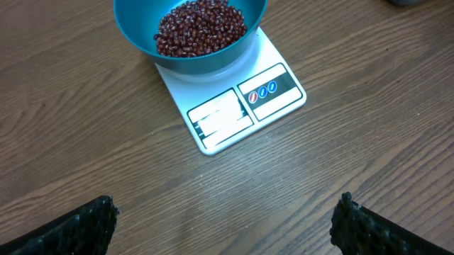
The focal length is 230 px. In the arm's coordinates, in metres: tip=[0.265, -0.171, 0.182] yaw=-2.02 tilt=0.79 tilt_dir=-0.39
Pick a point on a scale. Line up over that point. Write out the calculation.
Scale: pixel (232, 99)
Where the gripper would land: (236, 207)
Gap right in the image ≈ -0.004 m
Gap up in the image ≈ 0.130 m
Image right, in the arm's axes = (cos(yaw), sin(yaw)) = (cos(-2.02), sin(-2.02)) = (-0.434, -0.901)
Image up, in the arm's axes = (-sin(yaw), cos(yaw)) = (0.901, -0.434)
Move = gap right × image right + gap up × image up = -0.004 × (-0.434, -0.901) + 0.130 × (0.901, -0.434) = (0.119, -0.053) m
Goal = tip + move = (0.265, -0.171) + (0.119, -0.053) = (0.384, -0.224) m
Length of the move = √(0.119² + (-0.053)²) = 0.130 m
Already lined up (within 0.02 m)? 0.130 ≥ 0.02, so no
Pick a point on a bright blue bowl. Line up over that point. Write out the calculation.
Bright blue bowl: pixel (139, 13)
Where the gripper would land: (236, 207)
Gap right in the image ≈ -0.115 m
Gap up in the image ≈ 0.222 m
Image right, in the arm's axes = (cos(yaw), sin(yaw)) = (cos(-2.02), sin(-2.02)) = (-0.434, -0.901)
Image up, in the arm's axes = (-sin(yaw), cos(yaw)) = (0.901, -0.434)
Move = gap right × image right + gap up × image up = -0.115 × (-0.434, -0.901) + 0.222 × (0.901, -0.434) = (0.250, 0.007) m
Goal = tip + move = (0.265, -0.171) + (0.250, 0.007) = (0.515, -0.164) m
Length of the move = √(0.250² + 0.007²) = 0.250 m
Already lined up (within 0.02 m)? 0.250 ≥ 0.02, so no
